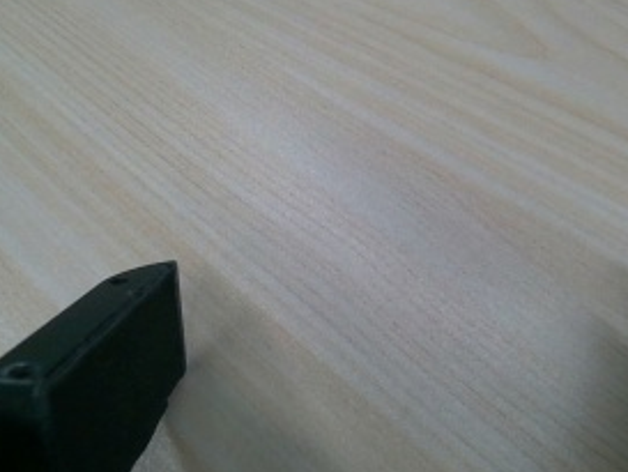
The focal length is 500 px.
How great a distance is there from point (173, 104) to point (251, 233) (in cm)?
4.6

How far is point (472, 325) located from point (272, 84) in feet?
0.271

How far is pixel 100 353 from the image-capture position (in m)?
0.062

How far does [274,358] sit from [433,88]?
0.081 meters

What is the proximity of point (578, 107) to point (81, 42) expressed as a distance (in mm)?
140

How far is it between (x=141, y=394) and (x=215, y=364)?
1.25 inches

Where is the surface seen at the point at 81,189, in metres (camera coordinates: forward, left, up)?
(0.127, 0.056, 0.011)

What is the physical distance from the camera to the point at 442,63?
13.5 cm

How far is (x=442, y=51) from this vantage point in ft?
0.451

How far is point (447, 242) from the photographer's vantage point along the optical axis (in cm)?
11.0

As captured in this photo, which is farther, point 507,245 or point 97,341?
point 507,245

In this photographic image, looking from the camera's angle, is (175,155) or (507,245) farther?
(175,155)

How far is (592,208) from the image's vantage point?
11.0cm

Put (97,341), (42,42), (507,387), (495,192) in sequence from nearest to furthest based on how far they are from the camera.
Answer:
(97,341)
(507,387)
(495,192)
(42,42)

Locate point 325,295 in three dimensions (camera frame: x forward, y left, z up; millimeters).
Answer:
(108, -3, -13)

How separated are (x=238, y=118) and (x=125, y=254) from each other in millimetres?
44

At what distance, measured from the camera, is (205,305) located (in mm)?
110

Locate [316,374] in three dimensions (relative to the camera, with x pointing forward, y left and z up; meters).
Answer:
(0.100, -0.001, -0.028)

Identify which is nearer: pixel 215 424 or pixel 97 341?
pixel 97 341

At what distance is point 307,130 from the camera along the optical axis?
0.129 m

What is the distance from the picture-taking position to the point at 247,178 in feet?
0.406

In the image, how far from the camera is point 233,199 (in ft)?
0.398

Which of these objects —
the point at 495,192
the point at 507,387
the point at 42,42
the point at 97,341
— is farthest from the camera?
the point at 42,42
